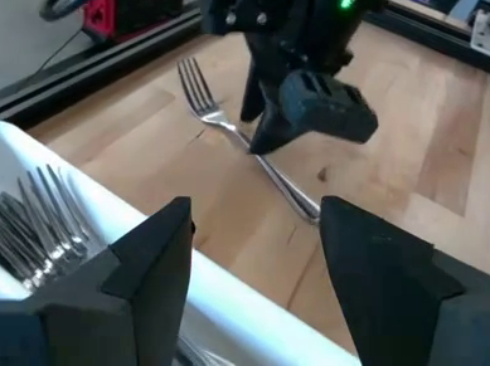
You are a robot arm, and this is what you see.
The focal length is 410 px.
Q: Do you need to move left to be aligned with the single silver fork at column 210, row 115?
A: yep
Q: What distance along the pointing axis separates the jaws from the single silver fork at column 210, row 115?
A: It's 0.268 m.
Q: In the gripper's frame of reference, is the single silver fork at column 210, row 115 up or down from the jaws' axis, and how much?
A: Shift 0.049 m down.
